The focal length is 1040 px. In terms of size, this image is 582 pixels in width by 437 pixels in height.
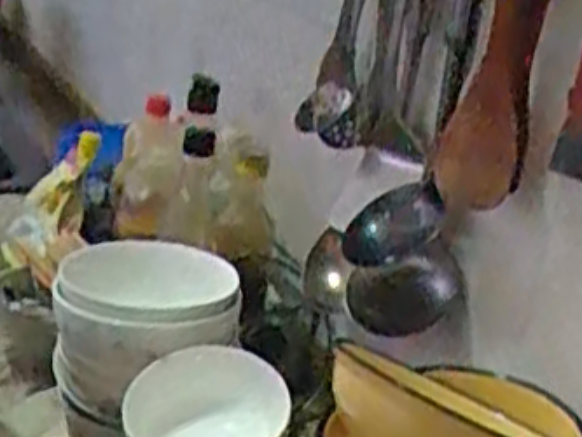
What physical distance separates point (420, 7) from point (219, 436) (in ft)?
1.205

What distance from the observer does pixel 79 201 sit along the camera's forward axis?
120.5 centimetres

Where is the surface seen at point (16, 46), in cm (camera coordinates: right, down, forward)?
(-53.4, -33.5, 201.0)

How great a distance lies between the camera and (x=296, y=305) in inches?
39.39

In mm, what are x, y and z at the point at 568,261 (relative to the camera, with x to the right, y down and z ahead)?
(198, 31, 747)

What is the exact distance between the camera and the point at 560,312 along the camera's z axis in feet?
2.503

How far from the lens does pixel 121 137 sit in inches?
45.67

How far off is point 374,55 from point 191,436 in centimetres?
35.1

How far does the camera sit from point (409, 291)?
793mm

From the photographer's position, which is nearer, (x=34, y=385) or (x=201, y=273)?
(x=201, y=273)

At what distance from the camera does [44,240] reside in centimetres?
122.2

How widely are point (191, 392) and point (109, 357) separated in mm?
87

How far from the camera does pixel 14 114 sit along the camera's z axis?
1.380m

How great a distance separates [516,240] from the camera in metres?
0.787

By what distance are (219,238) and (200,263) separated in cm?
21.6

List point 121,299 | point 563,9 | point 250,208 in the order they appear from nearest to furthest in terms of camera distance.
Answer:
point 563,9 → point 121,299 → point 250,208

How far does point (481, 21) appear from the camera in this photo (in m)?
0.775

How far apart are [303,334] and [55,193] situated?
371 millimetres

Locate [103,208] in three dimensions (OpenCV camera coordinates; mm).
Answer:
(-221, -11, 1218)

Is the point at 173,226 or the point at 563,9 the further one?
the point at 173,226

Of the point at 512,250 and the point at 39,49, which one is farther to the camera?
the point at 39,49

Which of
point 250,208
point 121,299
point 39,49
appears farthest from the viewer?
point 39,49

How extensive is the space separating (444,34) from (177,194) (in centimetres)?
31.3
